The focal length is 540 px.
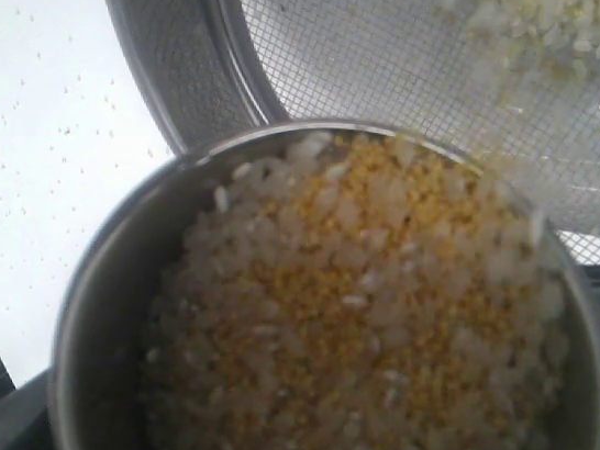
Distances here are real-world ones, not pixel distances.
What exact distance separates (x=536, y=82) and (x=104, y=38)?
17.5 cm

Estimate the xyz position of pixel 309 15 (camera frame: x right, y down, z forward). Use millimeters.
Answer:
(3, -68, 174)

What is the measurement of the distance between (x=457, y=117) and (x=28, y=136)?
0.786 ft

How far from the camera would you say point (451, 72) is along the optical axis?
0.16 m

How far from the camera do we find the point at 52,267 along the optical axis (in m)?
0.37

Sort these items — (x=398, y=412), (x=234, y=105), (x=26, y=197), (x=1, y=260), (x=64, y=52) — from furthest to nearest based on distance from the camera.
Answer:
1. (x=1, y=260)
2. (x=26, y=197)
3. (x=64, y=52)
4. (x=234, y=105)
5. (x=398, y=412)

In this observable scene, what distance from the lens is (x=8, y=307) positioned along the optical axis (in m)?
0.45

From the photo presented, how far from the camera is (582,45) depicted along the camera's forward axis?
0.467 ft

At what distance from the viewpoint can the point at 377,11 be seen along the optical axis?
16.4 cm

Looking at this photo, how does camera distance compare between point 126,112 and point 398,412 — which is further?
point 126,112

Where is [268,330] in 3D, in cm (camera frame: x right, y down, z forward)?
(-0.4, 1.5, 7.7)

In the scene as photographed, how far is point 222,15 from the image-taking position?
0.17 meters

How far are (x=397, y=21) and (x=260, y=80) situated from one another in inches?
2.00

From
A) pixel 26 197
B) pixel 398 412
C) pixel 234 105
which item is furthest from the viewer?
pixel 26 197

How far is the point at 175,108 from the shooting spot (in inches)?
6.26

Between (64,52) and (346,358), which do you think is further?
(64,52)

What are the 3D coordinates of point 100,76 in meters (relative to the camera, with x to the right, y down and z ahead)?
(-0.091, -0.068, 0.247)

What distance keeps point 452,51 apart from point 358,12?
3.1 cm

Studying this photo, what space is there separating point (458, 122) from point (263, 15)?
7.4 cm

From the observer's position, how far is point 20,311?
43.9cm

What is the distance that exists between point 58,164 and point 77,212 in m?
0.03

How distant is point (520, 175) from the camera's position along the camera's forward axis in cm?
16.9

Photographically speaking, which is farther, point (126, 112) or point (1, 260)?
point (1, 260)
